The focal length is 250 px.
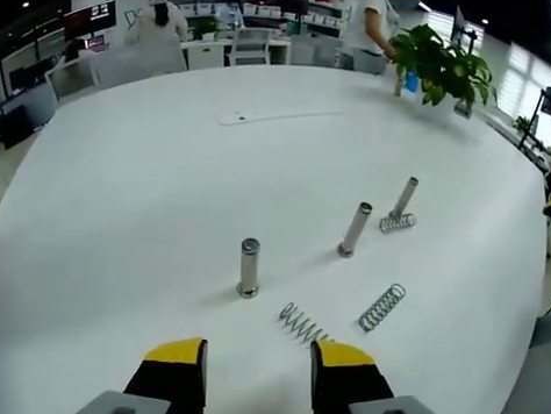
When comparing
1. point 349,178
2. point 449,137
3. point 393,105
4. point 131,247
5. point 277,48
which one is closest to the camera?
point 131,247

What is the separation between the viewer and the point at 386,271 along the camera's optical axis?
216 mm

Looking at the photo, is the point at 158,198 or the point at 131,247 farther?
the point at 158,198

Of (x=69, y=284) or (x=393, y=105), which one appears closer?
(x=69, y=284)

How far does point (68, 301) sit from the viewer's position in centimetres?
15.0

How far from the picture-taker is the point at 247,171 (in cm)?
31.4

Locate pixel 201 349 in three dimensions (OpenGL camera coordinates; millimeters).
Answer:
(-31, -61, -89)

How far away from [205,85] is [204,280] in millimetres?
641

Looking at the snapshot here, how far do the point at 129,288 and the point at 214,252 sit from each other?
0.275ft

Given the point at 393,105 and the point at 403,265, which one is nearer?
the point at 403,265

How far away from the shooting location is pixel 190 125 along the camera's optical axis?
1.362 feet

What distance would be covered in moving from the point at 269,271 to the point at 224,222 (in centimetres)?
7.1

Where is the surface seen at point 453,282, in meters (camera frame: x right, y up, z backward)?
(0.200, -0.077, -0.211)

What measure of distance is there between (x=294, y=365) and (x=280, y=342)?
0.02m

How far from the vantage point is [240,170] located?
31.4 cm

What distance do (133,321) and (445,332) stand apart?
0.28 m

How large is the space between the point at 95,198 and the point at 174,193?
0.11 m

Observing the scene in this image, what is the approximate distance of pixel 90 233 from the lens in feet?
0.69

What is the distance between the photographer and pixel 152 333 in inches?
5.90

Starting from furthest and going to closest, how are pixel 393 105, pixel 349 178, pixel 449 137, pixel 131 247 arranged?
pixel 393 105
pixel 449 137
pixel 349 178
pixel 131 247

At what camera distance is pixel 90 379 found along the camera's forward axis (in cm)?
10.8

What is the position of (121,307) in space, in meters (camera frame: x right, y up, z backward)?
(-0.126, -0.080, -0.160)

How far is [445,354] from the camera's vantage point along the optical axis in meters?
0.15
